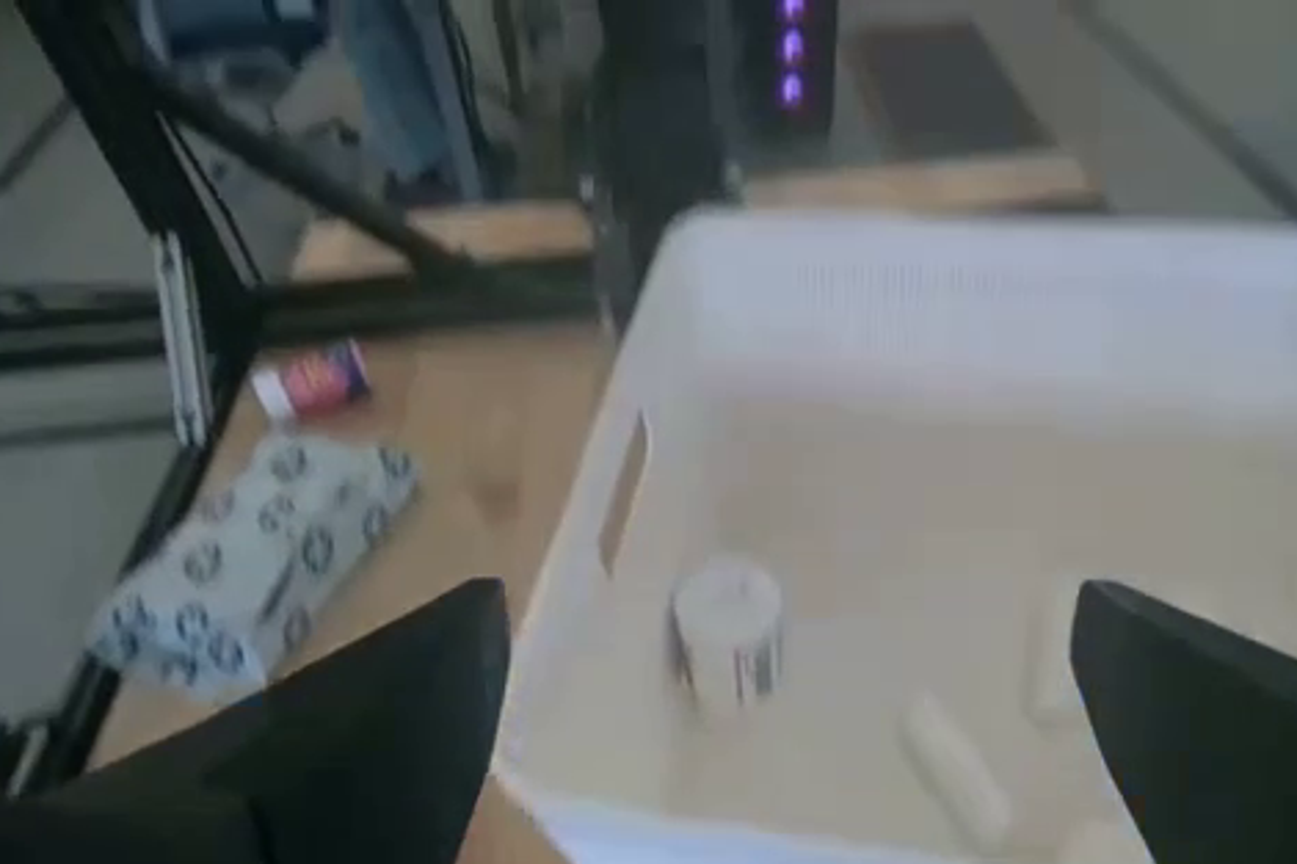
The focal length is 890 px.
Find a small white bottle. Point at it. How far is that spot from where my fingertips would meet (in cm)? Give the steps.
Where the fingertips would meet: at (787, 637), depth: about 10.9 cm
Small white bottle: at (724, 627), depth: about 41.8 cm
Forward = object depth - fingertip depth = 41.8 - 10.9 = 30.9 cm
Right of the fingertips: about 0.0 cm
Down from the fingertips: about 4.8 cm
Total distance = sqrt(forward^2 + right^2 + down^2) = sqrt(30.9^2 + 0.0^2 + 4.8^2) = 31.3 cm
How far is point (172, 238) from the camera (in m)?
0.68
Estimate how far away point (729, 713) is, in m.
0.46
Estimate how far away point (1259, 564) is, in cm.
51.3
